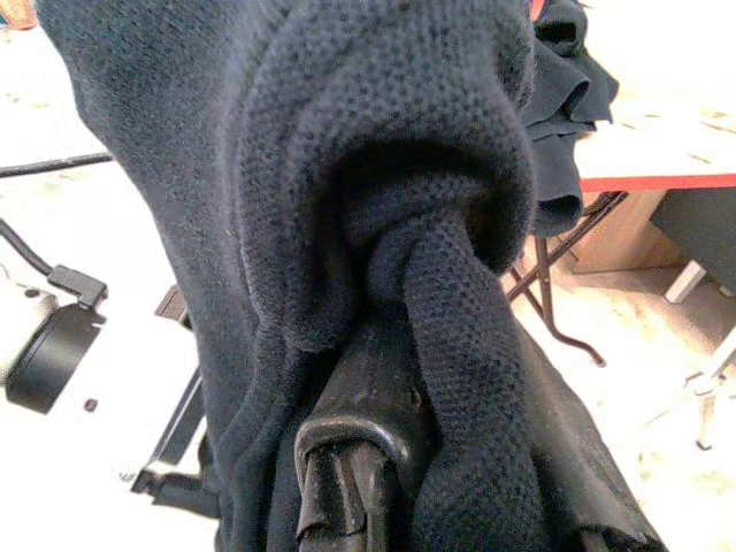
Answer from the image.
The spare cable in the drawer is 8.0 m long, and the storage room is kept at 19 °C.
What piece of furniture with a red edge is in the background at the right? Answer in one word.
Table

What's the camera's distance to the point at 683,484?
94.0 cm

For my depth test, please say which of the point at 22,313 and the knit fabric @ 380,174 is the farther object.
the point at 22,313

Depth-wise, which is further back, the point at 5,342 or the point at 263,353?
the point at 5,342

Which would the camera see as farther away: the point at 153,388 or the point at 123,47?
the point at 153,388

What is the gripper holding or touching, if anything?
Dark navy textured fabric

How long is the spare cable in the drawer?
8.0 m

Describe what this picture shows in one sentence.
A dark navy textured cloth hangs close to the camera around black gripper fingers, with white equipment on the left and a red-edged table with dark folding legs in the background on the right.

